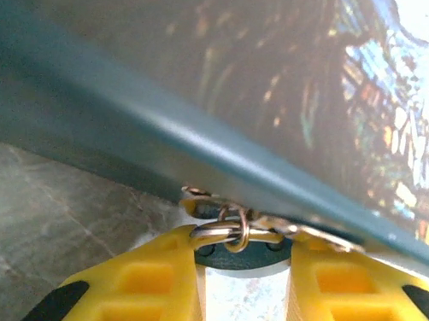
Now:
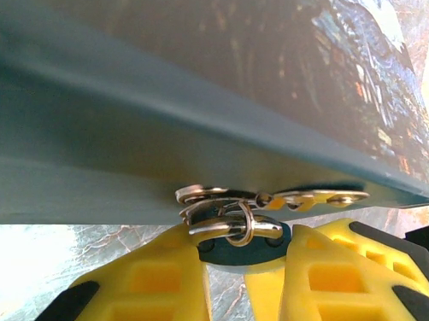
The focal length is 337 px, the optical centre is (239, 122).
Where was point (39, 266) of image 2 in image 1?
out of view
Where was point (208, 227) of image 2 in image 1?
moved
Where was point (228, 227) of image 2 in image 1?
moved
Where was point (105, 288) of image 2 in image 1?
on the gripper
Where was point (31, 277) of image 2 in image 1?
out of view
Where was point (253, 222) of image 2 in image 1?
moved
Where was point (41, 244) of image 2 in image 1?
out of view
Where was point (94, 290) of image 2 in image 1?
on the gripper
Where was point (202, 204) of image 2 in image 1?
moved
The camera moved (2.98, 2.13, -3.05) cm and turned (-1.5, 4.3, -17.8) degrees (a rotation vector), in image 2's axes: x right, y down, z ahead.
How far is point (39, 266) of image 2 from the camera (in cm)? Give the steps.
In image 1: out of view, so can't triangulate
Depth by eye ≈ 13.7 cm
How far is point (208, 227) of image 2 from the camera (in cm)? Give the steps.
In image 1: it moved, so can't triangulate
Depth by eye ≈ 8.1 cm
